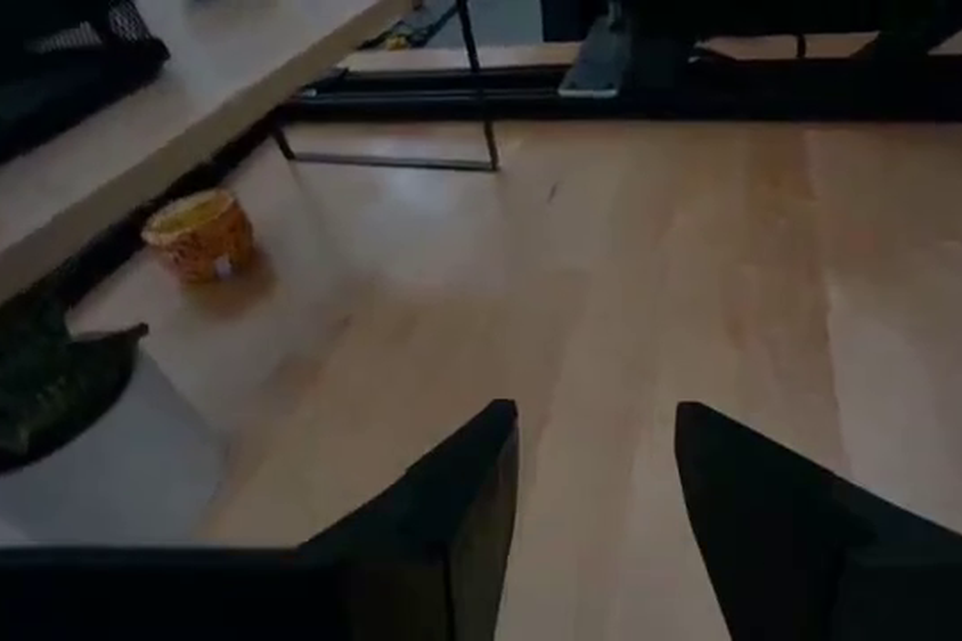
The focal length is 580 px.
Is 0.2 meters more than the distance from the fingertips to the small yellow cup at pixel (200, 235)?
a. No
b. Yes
a.
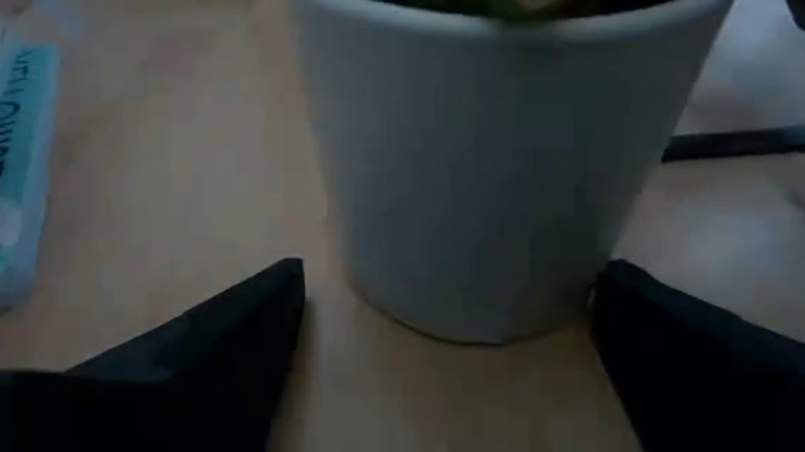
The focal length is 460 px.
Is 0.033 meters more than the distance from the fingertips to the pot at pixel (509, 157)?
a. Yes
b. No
b.
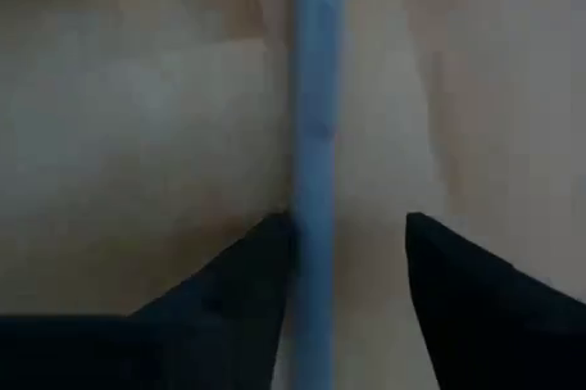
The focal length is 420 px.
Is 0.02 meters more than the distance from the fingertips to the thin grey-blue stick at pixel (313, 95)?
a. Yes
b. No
b.
